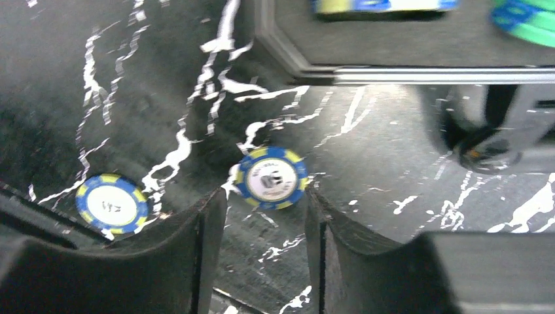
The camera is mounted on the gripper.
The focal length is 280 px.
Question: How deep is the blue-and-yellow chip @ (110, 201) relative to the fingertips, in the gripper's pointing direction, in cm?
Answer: 0.6 centimeters.

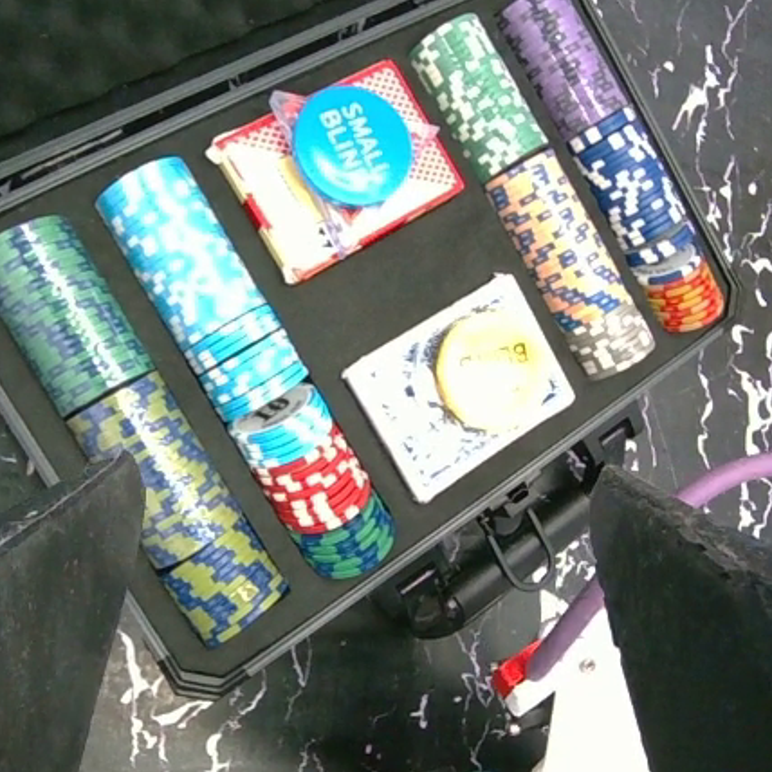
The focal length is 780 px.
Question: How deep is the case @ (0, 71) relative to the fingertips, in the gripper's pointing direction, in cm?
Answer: 19.4 centimeters.

